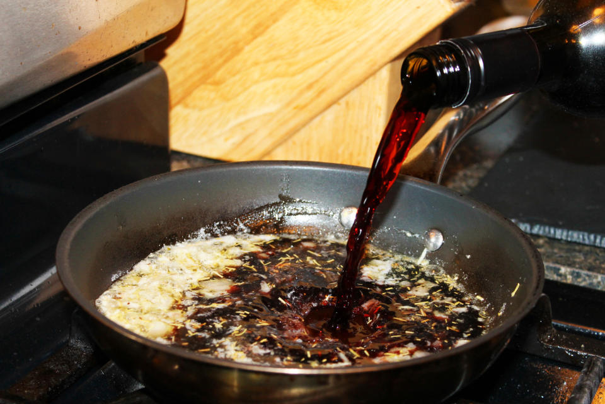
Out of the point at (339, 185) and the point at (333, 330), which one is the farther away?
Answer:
The point at (339, 185).
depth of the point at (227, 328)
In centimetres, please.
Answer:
Around 53.5 cm.
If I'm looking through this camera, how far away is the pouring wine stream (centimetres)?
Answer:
Around 56.3 cm.
